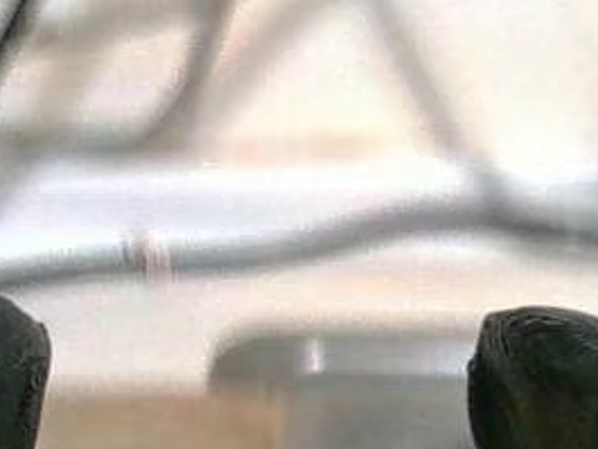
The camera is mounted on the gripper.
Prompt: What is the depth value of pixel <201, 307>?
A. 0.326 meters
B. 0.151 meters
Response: A

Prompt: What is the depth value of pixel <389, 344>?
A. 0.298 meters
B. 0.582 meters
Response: A

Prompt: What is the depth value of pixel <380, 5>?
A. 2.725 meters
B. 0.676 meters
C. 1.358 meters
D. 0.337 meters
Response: D

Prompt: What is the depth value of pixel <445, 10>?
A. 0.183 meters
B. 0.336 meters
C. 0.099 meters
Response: B

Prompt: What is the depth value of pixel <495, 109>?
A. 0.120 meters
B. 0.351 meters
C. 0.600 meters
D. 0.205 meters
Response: B

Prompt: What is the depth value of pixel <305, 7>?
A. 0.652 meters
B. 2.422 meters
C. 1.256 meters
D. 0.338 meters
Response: D

